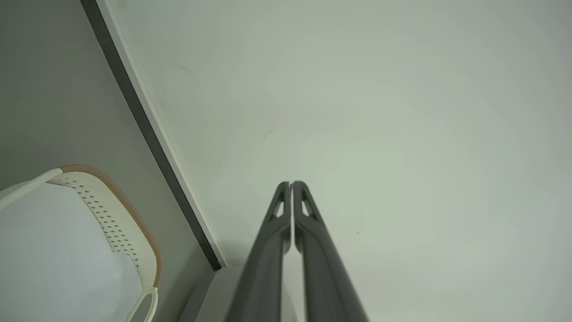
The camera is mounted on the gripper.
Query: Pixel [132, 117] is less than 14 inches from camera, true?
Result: no
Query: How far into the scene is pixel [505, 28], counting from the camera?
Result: about 44.0 centimetres
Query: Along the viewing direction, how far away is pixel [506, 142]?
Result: about 55.6 centimetres
